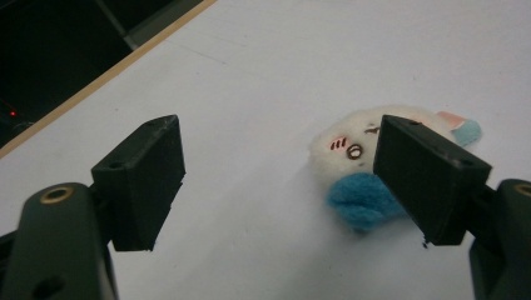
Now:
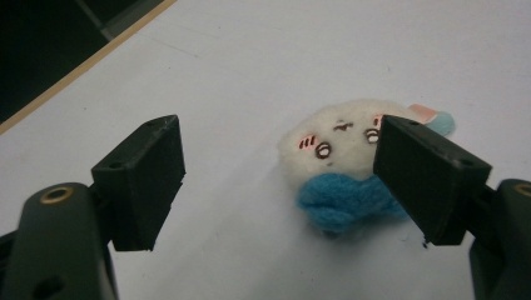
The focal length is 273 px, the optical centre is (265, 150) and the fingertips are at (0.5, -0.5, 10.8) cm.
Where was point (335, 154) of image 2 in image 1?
[366, 155]
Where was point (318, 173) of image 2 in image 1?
[350, 172]
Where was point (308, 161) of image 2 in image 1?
[340, 162]
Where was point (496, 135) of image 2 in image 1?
[523, 143]
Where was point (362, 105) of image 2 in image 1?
[392, 110]
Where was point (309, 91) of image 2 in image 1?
[336, 98]
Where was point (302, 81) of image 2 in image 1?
[329, 88]
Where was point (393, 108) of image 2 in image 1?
[423, 114]
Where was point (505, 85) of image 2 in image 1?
out of view
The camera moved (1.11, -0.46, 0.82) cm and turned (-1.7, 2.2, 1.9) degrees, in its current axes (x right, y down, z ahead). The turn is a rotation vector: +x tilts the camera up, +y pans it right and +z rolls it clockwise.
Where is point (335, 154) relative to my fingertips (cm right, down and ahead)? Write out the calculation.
Match in image 1: (366, 155)
Lens distortion: small
Corrected for the turn = (366, 155) rotated by (1.7, -2.2, -1.9) degrees = (354, 144)
Shift in x = 354 - 335 = 19 px
Pixels from centre = 354 - 265 = 89 px
Depth = (focal length * move right - pixels from centre * move ahead) / shift = (273 * 1.11 - 89 * 0.82) / 19 = (303.03 - 72.98) / 19 = 230.05 / 19 = 12.1 cm
Right of the camera = (x - centre x) * depth / focal length = (335 - 265) * 12.1 / 273 = 3.1 cm
Down from the camera = (y - centre y) * depth / focal length = (154 - 150) * 12.1 / 273 = 0.2 cm
From the fingertips = (right, down, depth) - fingertips = (3.1, 0.2, 12.1) - (0.5, -0.5, 10.8) = (2.6, 0.7, 1.3) cm
Is that point where the fingertips would close? maybe
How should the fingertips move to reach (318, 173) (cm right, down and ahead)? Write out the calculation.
Match in image 1: (350, 172)
Lens distortion: small
Corrected for the turn = (350, 172) rotated by (1.7, -2.2, -1.9) degrees = (339, 161)
Shift in x = 339 - 318 = 21 px
Pixels from centre = 339 - 265 = 74 px
Depth = (focal length * move right - pixels from centre * move ahead) / shift = (273 * 1.11 - 74 * 0.82) / 21 = (303.03 - 60.68) / 21 = 242.35 / 21 = 11.5 cm
Right of the camera = (x - centre x) * depth / focal length = (318 - 265) * 11.5 / 273 = 2.2 cm
Down from the camera = (y - centre y) * depth / focal length = (173 - 150) * 11.5 / 273 = 1.0 cm
From the fingertips = (right, down, depth) - fingertips = (2.2, 1.0, 11.5) - (0.5, -0.5, 10.8) = (1.7, 1.5, 0.7) cm
Is that point where the fingertips would close? maybe
